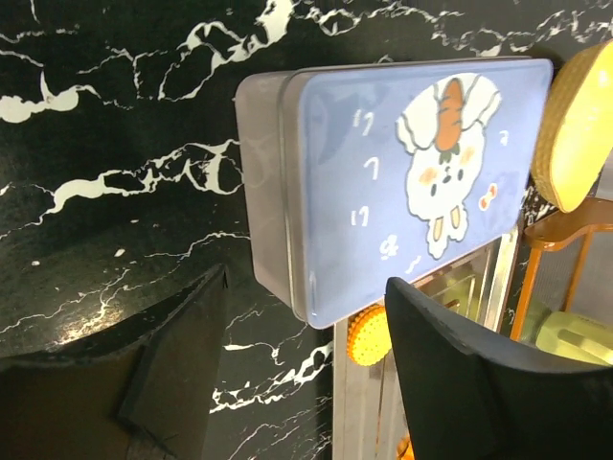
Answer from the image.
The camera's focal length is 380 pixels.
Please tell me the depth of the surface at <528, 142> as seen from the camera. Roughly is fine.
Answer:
Approx. 10 in.
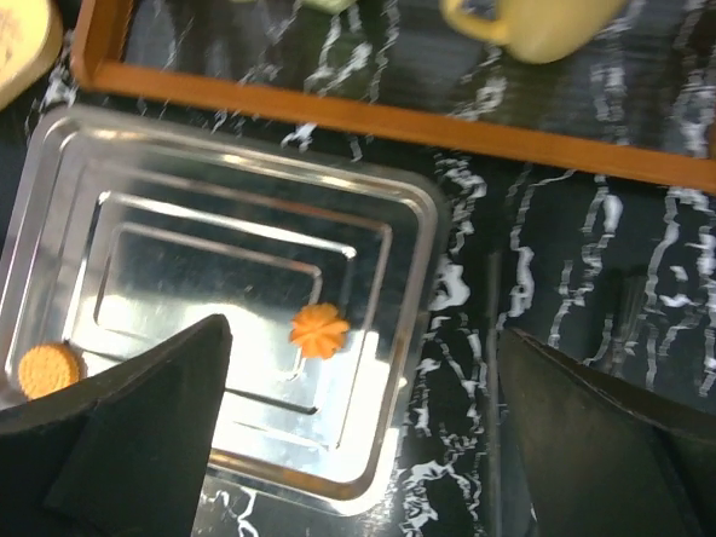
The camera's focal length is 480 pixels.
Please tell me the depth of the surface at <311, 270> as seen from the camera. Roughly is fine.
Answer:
Approx. 15 in.
